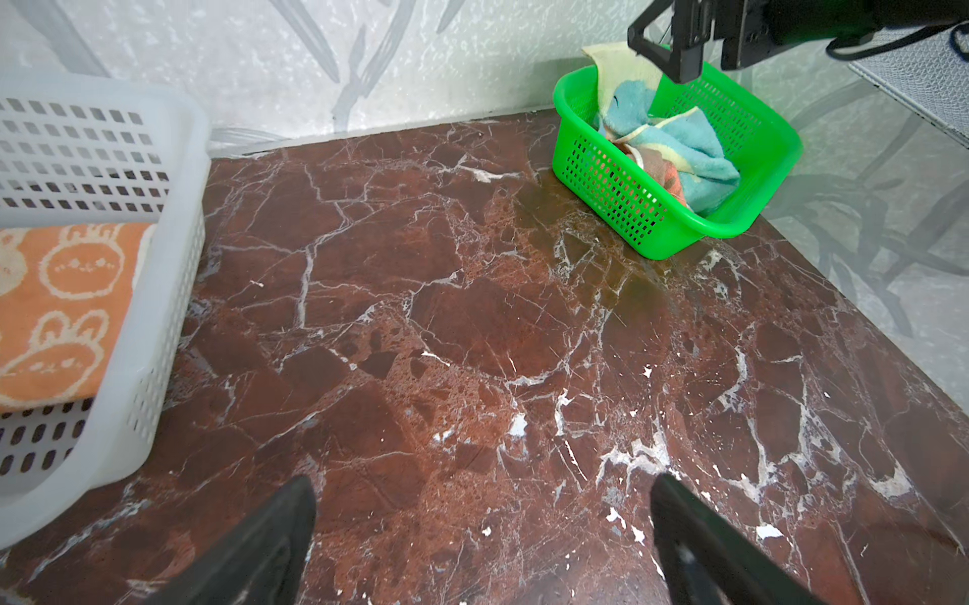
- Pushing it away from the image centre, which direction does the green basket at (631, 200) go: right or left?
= right
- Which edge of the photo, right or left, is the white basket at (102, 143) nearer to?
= left
